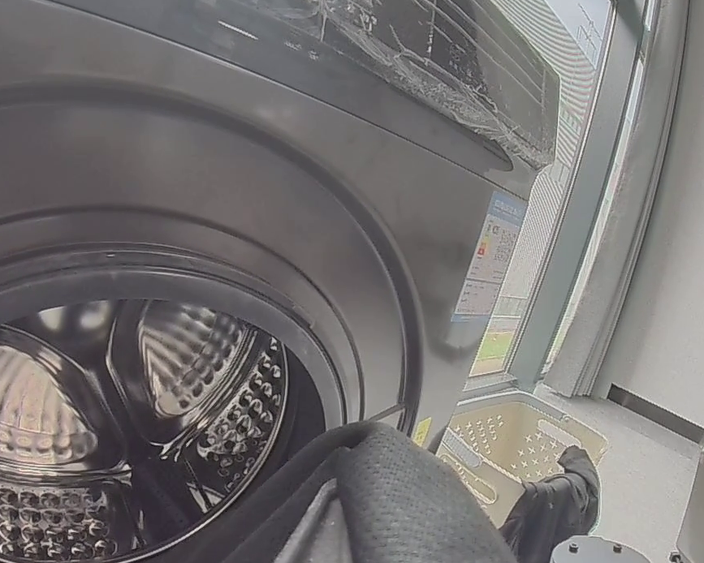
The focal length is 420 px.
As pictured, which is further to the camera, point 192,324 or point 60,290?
point 192,324

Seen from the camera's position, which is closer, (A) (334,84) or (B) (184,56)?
(B) (184,56)

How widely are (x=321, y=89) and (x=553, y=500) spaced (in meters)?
0.634

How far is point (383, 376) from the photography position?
0.317 m

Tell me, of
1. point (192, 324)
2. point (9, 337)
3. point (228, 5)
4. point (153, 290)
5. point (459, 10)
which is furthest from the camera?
point (192, 324)

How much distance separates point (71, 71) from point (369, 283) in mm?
198

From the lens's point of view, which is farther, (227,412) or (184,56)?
(227,412)

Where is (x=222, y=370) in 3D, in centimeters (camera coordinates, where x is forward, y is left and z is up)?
(59.7, 18.8, -13.1)

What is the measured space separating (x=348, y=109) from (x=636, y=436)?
2.208 meters

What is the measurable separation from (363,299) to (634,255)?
7.193ft

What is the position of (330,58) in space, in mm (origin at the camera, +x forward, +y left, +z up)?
(185, 11, 107)

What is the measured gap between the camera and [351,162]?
219 mm

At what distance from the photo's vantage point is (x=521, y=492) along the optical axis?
0.563 metres

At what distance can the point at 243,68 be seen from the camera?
165mm

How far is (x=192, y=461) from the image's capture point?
1.822 ft

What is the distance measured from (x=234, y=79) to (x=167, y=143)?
0.130 ft

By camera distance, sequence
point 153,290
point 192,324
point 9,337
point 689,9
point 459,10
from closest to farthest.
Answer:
point 153,290, point 459,10, point 9,337, point 192,324, point 689,9

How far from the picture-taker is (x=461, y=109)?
0.249 m

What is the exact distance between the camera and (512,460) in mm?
936

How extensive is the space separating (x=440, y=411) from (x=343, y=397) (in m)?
0.129

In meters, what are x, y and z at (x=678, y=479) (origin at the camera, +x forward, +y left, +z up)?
(1.367, -1.331, -0.835)

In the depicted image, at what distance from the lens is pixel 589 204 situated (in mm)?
1810

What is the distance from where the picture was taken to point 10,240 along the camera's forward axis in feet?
0.460
